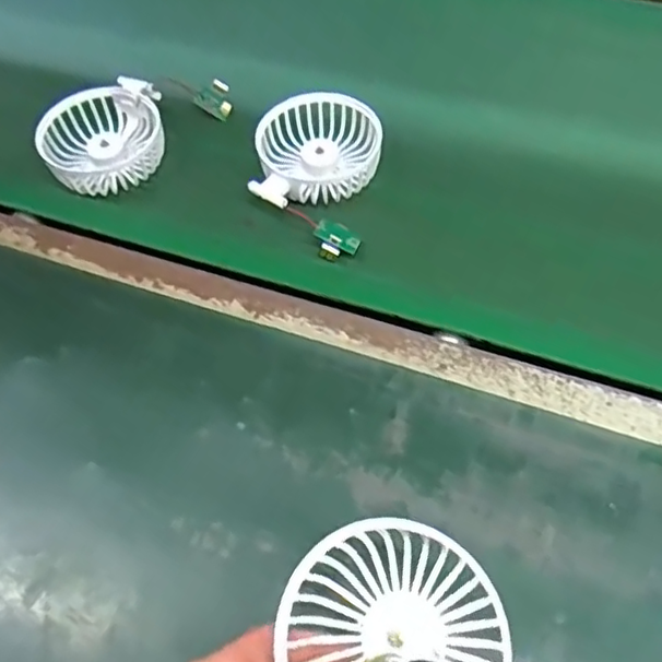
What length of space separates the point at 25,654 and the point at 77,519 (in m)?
0.068

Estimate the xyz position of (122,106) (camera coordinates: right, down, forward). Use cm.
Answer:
(-16.1, -17.3, 51.0)

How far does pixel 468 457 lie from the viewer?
0.364 metres

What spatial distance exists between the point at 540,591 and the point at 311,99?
363 millimetres

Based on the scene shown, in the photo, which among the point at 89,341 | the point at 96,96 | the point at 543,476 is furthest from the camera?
the point at 96,96

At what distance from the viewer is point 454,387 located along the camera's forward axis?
383mm

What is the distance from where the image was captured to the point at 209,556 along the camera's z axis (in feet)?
1.127

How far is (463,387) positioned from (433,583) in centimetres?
13.2

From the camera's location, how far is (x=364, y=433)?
0.374m

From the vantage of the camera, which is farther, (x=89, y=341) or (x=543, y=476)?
(x=89, y=341)

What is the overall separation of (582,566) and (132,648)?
8.85 inches

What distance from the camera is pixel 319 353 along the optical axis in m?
0.395

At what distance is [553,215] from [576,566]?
0.839 ft

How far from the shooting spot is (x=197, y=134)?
0.519 meters

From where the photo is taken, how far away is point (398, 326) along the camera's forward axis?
41.2 cm

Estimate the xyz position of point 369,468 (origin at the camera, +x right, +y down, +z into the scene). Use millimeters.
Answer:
(21, 75, 363)

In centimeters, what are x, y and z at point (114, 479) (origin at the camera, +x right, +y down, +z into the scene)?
(-12.2, 8.3, 37.3)

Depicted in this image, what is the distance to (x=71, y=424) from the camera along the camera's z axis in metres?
0.392

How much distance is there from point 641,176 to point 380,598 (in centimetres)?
36.3

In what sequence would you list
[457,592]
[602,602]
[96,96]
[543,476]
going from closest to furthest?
[457,592] → [602,602] → [543,476] → [96,96]

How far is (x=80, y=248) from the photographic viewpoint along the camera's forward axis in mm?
457

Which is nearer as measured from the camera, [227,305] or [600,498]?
[600,498]

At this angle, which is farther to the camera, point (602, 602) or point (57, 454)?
point (57, 454)
